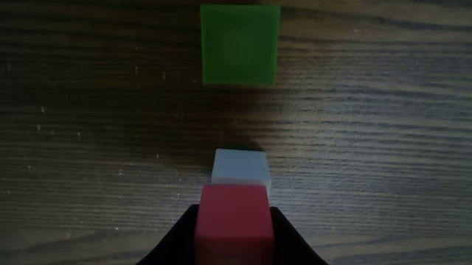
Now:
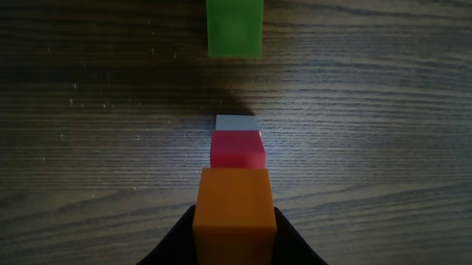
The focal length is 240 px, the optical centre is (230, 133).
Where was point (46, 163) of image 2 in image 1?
[11, 197]
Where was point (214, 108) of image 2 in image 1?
[212, 141]
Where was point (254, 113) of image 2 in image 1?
[262, 149]
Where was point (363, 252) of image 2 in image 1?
out of view
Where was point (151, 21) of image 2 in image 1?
[134, 33]
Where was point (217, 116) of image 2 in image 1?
[217, 150]
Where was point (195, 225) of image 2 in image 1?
on the gripper
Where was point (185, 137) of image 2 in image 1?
[177, 174]
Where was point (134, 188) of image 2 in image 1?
[116, 228]
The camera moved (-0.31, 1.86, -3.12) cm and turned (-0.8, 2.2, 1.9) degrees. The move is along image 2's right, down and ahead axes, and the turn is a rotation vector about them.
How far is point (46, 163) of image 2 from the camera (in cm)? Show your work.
Same point in image 1: (11, 197)
Lens distortion: small
With the camera's turn undone = (11, 197) rotated by (0.8, -2.2, -1.9) degrees = (-3, 203)
Disparity in x = -3 - 46 = -49 px
Pixels from centre = -3 - 230 = -233 px
Depth = (focal length × move right - pixels from centre × move ahead) / disparity = (240 × (-0.31) - (-233) × (-3.12)) / (-49) = (-74.4 - 726.96) / (-49) = -801.36 / (-49) = 16.4 cm
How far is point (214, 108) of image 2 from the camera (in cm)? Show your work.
Same point in image 1: (212, 141)
Lens distortion: small
With the camera's turn undone = (212, 141) rotated by (0.8, -2.2, -1.9) degrees = (203, 138)
Disparity in y = 138 - 108 = 30 px
Pixels from centre = 138 - 133 = 5 px
Depth = (focal length × move down - pixels from centre × move ahead) / disparity = (240 × 1.86 - 5 × (-3.12)) / 30 = (446.4 - (-15.6)) / 30 = 462 / 30 = 15.4 cm
